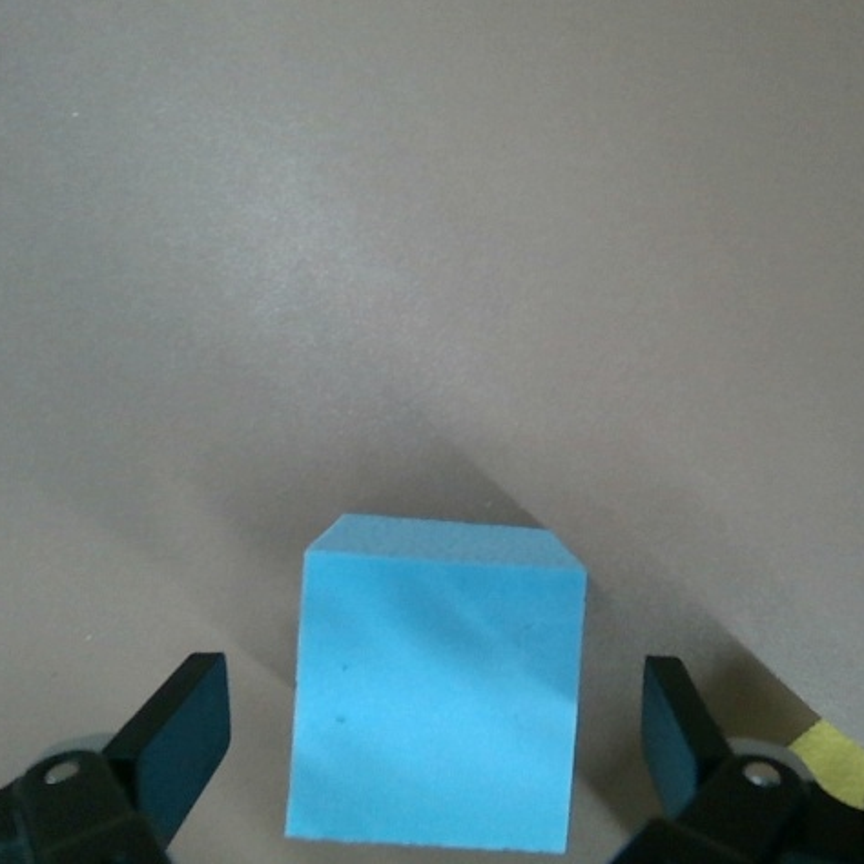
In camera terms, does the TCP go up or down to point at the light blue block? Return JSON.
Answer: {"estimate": "up"}
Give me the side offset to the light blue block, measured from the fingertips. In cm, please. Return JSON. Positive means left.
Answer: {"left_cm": -0.2}
